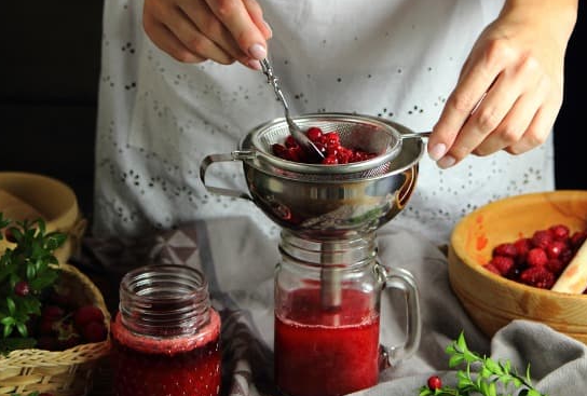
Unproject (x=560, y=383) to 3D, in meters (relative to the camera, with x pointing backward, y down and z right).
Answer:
(-1.16, 0.20, 0.29)

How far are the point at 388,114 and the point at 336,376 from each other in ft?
1.55

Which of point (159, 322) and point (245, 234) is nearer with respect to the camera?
point (159, 322)

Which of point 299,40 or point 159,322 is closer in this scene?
point 159,322

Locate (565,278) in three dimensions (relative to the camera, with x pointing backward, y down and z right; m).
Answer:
(-1.28, 0.10, 0.33)

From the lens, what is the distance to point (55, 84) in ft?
7.49

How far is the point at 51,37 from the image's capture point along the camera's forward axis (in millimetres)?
2236

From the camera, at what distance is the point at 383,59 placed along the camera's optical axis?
150 centimetres

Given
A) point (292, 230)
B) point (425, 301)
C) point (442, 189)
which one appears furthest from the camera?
point (442, 189)

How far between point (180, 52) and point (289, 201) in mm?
242

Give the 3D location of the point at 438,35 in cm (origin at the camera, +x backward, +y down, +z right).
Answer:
(-150, -23, 21)

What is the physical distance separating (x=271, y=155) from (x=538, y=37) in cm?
34

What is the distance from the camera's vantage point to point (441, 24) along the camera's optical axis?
1501 millimetres

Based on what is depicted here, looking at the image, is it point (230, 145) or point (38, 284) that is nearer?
point (38, 284)

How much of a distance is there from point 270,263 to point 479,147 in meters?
0.42

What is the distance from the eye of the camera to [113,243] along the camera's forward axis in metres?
1.55

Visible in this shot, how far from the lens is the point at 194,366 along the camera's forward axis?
1.17 meters

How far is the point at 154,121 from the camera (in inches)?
63.1

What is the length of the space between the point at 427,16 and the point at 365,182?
49 centimetres

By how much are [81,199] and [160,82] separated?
929mm

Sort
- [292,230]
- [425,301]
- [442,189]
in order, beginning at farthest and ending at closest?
[442,189]
[425,301]
[292,230]

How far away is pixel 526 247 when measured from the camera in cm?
138

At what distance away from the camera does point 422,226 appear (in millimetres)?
1649
